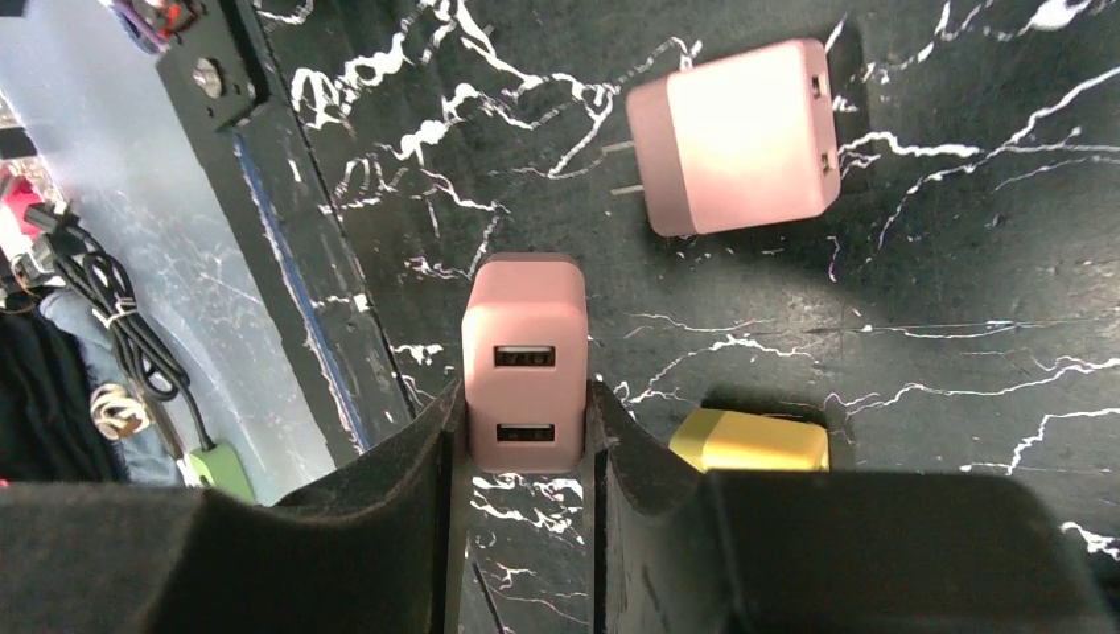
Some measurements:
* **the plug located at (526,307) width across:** 0.026 m
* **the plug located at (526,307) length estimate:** 0.052 m
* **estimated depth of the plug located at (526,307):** 0.120 m
